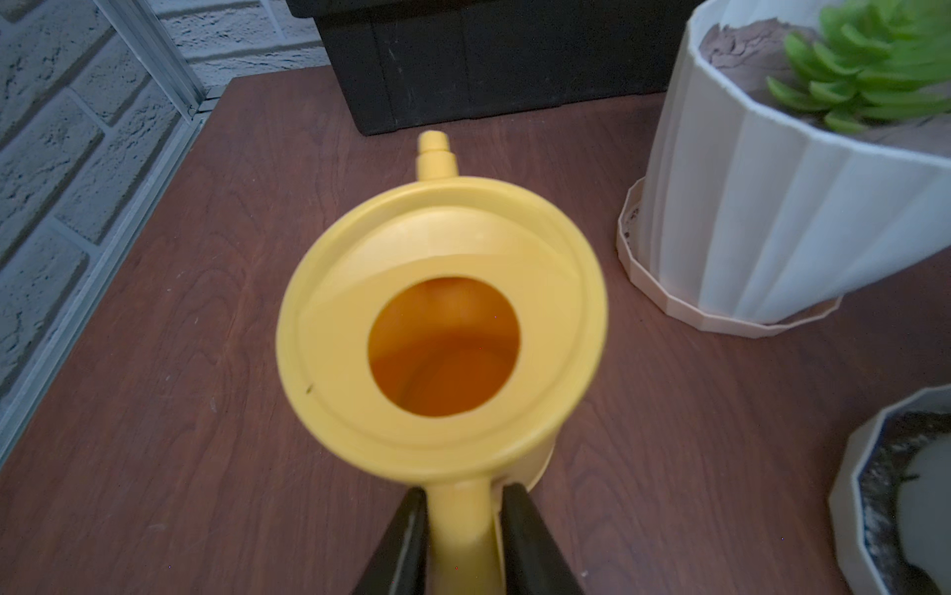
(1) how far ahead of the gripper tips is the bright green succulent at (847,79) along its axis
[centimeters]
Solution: 8.3
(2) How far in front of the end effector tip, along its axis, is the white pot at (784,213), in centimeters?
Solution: 6.5
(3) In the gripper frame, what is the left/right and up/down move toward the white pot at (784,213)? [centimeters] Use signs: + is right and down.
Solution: (+11.9, -6.1)
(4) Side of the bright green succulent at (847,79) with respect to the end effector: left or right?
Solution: right
